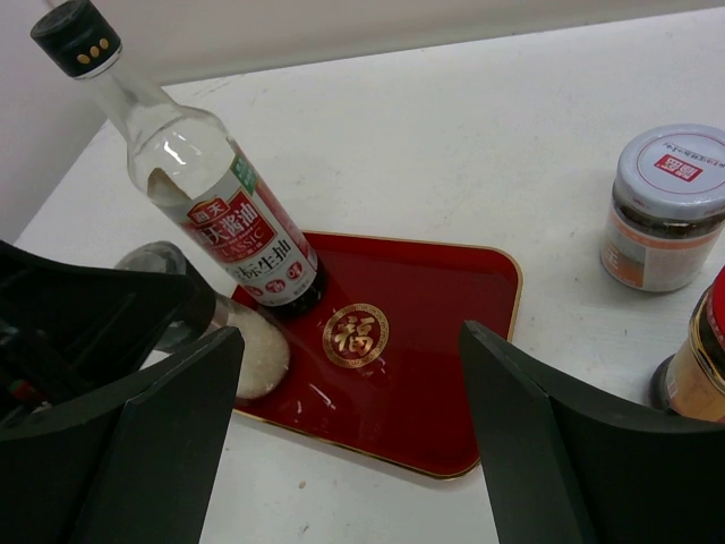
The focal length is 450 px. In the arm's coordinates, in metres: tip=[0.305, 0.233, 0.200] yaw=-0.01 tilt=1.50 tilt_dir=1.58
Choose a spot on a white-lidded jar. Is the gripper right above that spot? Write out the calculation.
White-lidded jar: pixel (665, 215)
Where the gripper would land: (447, 456)
Offset right in the picture ~ 0.144 m
Offset up in the picture ~ 0.089 m
Picture right, in the arm's axes = (cos(yaw), sin(yaw)) = (cos(-0.01), sin(-0.01)) = (1.000, -0.010)
Picture up, in the arm's axes = (-sin(yaw), cos(yaw)) = (0.010, 1.000)
Move = offset right * picture right + offset up * picture up = 0.144 * (1.000, -0.010) + 0.089 * (0.010, 1.000) = (0.145, 0.088) m
Goal = tip + move = (0.305, 0.233) + (0.145, 0.088) = (0.450, 0.321) m
Distance to move = sqrt(0.145**2 + 0.088**2) = 0.170 m
Lined up (within 0.02 m)? 0.170 >= 0.02, so no
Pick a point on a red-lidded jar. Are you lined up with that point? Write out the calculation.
Red-lidded jar: pixel (688, 382)
Where the gripper would land: (447, 456)
Offset right in the picture ~ 0.124 m
Offset up in the picture ~ 0.004 m
Picture right, in the arm's axes = (cos(yaw), sin(yaw)) = (cos(-0.01), sin(-0.01)) = (1.000, -0.010)
Picture up, in the arm's axes = (-sin(yaw), cos(yaw)) = (0.010, 1.000)
Move = offset right * picture right + offset up * picture up = 0.124 * (1.000, -0.010) + 0.004 * (0.010, 1.000) = (0.124, 0.003) m
Goal = tip + move = (0.305, 0.233) + (0.124, 0.003) = (0.429, 0.236) m
Distance to move = sqrt(0.124**2 + 0.003**2) = 0.124 m
Lined up (within 0.02 m)? 0.124 >= 0.02, so no
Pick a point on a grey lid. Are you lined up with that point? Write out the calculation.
Grey lid: pixel (671, 170)
Where the gripper would land: (447, 456)
Offset right in the picture ~ 0.154 m
Offset up in the picture ~ 0.112 m
Picture right, in the arm's axes = (cos(yaw), sin(yaw)) = (cos(-0.01), sin(-0.01)) = (1.000, -0.010)
Picture up, in the arm's axes = (-sin(yaw), cos(yaw)) = (0.010, 1.000)
Move = offset right * picture right + offset up * picture up = 0.154 * (1.000, -0.010) + 0.112 * (0.010, 1.000) = (0.155, 0.110) m
Goal = tip + move = (0.305, 0.233) + (0.155, 0.110) = (0.460, 0.343) m
Distance to move = sqrt(0.155**2 + 0.110**2) = 0.190 m
Lined up (within 0.02 m)? 0.190 >= 0.02, so no
